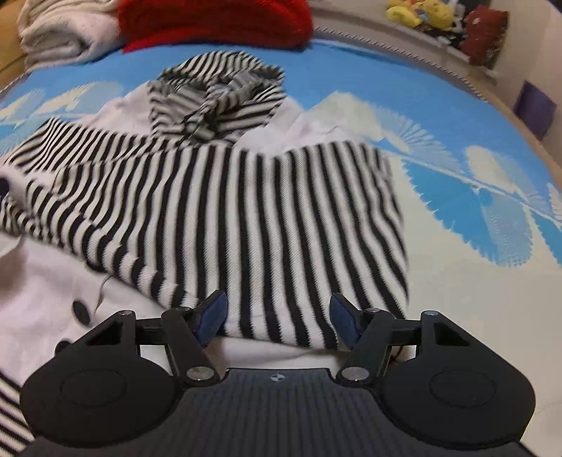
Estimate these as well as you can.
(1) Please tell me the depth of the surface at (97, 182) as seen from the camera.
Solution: 21.6cm
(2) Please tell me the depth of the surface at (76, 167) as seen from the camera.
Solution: 22.3cm
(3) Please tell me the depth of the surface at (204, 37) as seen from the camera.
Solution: 56.0cm
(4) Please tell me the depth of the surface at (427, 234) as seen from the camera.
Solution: 24.5cm
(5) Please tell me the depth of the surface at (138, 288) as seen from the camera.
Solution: 15.6cm
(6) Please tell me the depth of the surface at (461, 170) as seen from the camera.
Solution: 33.7cm
